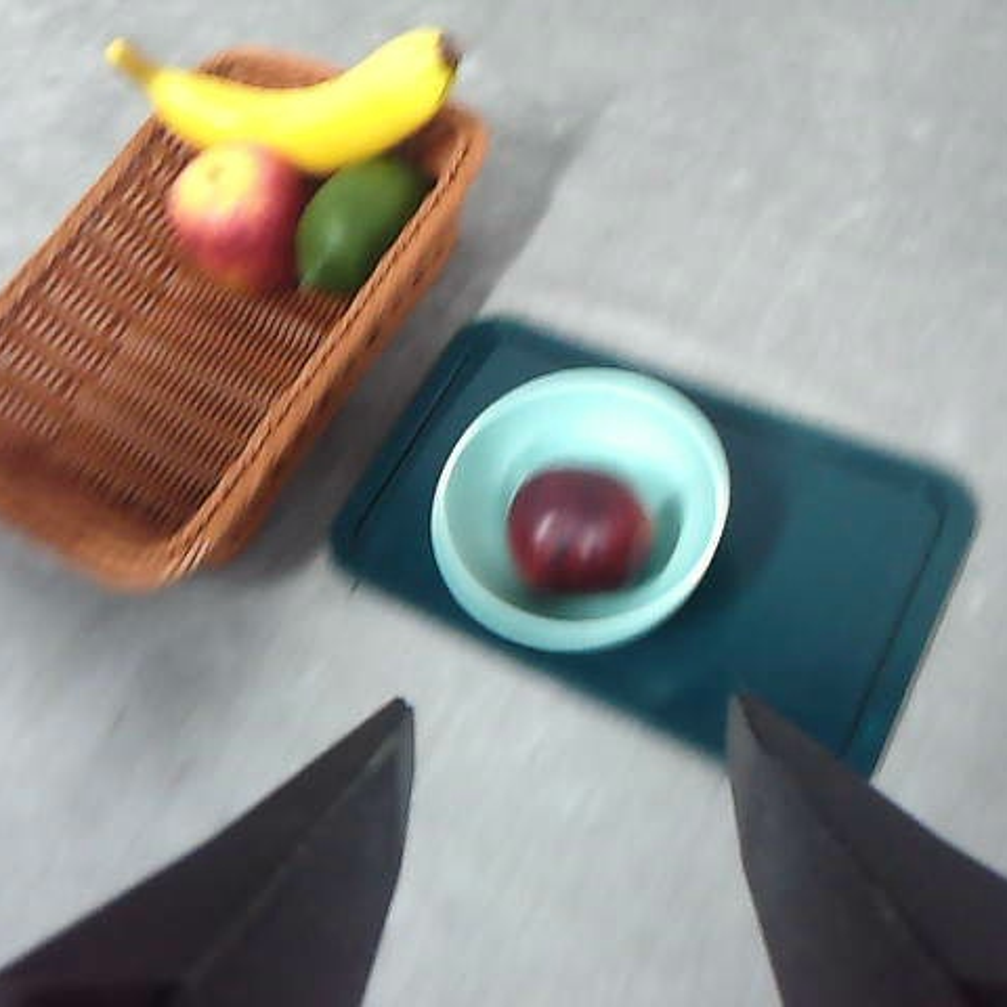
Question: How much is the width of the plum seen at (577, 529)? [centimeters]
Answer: 5.9 cm or so.

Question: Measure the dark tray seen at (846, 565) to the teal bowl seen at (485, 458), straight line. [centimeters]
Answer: Best guess: 16.4 cm.

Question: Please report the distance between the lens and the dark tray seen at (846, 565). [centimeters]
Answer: It's 41.2 cm away.

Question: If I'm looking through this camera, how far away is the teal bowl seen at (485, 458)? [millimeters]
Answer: That's 413 mm.

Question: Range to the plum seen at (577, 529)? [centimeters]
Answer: Its depth is about 37.7 cm.

